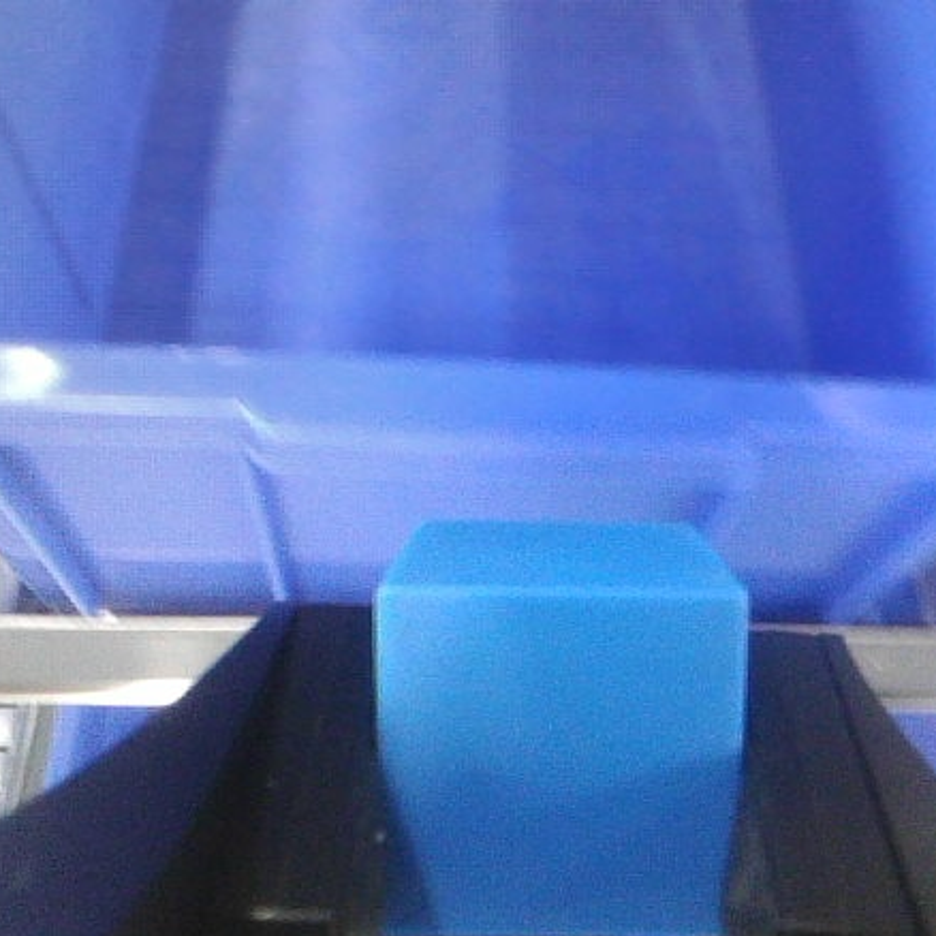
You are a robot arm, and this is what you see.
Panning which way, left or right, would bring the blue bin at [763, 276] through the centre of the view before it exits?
right
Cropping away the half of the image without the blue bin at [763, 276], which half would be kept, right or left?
right
